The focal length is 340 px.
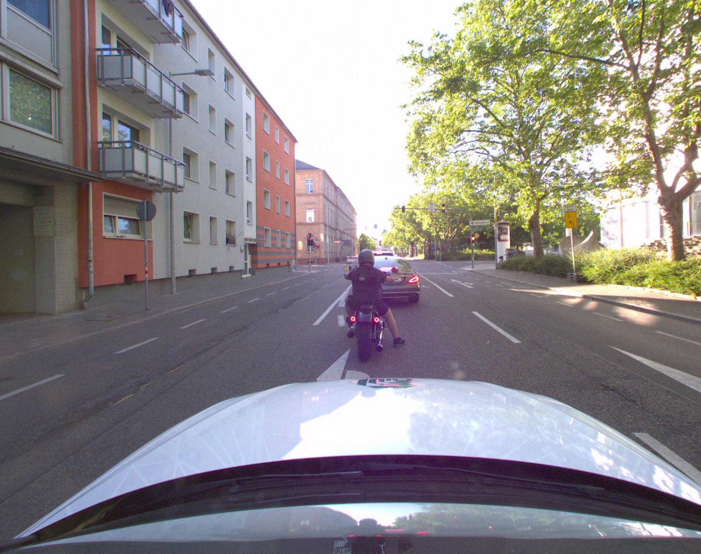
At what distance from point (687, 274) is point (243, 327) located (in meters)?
12.5

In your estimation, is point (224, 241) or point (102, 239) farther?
point (224, 241)

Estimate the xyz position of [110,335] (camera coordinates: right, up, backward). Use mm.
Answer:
(-4949, -1178, -7625)

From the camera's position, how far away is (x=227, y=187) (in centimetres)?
1939

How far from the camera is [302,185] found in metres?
48.7

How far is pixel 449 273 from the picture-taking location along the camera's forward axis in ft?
80.4

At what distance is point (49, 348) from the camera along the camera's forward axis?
681 centimetres

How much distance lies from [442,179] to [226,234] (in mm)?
14452

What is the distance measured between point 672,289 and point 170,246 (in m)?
17.5

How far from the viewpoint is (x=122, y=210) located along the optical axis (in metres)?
11.9

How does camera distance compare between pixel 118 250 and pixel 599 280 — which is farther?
pixel 599 280

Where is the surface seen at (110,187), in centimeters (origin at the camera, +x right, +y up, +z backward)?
(-741, 281, -1100)

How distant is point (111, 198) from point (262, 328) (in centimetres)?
791

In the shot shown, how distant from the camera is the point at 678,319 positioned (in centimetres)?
716

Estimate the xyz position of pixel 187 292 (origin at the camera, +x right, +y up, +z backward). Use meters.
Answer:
(-6.62, -0.57, -14.61)

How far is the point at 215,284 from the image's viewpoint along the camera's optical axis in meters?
17.9

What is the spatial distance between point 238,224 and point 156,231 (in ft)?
22.6

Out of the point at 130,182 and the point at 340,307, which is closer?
the point at 340,307

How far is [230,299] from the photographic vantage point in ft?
42.7

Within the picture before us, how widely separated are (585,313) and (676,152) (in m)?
11.3

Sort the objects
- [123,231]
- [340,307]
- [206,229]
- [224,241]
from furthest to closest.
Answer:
[224,241], [206,229], [123,231], [340,307]

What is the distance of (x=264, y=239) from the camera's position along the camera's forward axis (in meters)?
24.1

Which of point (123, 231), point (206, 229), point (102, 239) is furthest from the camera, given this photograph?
point (206, 229)
